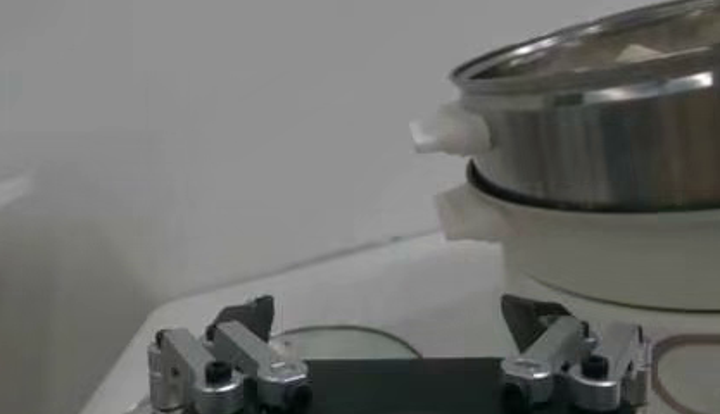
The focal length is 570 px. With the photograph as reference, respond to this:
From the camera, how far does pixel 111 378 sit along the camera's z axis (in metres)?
0.58

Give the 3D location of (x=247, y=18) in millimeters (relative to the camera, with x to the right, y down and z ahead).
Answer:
(-134, -226, 668)

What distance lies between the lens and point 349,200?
2.407 feet

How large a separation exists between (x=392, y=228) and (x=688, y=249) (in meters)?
0.49

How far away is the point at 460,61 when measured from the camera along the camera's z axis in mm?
686

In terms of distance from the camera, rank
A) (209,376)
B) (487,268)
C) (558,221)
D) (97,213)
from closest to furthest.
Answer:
1. (209,376)
2. (558,221)
3. (487,268)
4. (97,213)

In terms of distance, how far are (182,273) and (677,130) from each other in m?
0.64

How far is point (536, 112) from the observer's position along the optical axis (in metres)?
0.30

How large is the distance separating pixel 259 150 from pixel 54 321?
0.38 m

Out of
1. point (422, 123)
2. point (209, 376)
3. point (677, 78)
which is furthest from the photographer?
point (422, 123)

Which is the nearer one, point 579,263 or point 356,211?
point 579,263

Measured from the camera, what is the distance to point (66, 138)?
2.318 ft

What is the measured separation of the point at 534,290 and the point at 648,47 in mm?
248

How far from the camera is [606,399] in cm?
15.2

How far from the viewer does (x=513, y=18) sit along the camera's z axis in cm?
67.2

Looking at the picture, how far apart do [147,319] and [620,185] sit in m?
0.60

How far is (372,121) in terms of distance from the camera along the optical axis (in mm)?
705

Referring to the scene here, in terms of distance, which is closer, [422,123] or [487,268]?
[422,123]

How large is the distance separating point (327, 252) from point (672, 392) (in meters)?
0.50

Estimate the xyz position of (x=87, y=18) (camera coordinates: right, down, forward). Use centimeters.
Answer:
(-32.8, -22.7, 66.6)

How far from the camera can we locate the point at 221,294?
2.366 ft

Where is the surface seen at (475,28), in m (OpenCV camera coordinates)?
(0.139, -0.215, 0.674)

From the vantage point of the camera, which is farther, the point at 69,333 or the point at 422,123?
the point at 69,333
